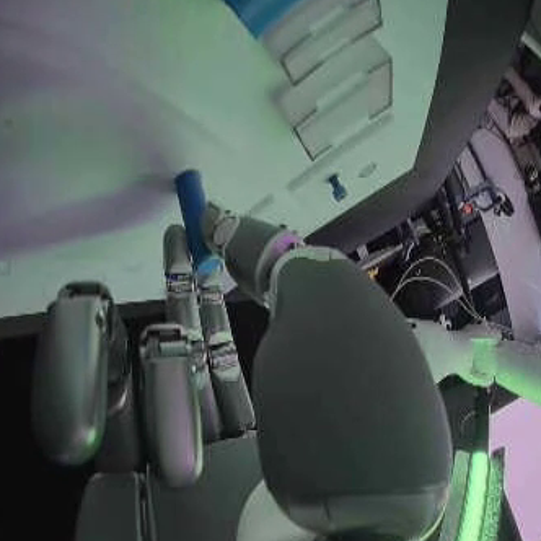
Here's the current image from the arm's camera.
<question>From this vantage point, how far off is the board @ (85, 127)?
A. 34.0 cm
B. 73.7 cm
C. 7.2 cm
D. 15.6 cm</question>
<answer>C.</answer>
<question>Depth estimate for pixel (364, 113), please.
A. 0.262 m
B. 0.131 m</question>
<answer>B.</answer>
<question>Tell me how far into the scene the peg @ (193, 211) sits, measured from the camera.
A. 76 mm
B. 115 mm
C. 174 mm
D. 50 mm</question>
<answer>B.</answer>
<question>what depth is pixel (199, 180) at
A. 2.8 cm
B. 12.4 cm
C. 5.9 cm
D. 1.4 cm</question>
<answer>B.</answer>
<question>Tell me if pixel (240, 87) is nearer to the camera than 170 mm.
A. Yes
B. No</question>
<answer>A.</answer>
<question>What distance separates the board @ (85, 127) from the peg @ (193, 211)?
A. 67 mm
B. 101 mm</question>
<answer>A.</answer>
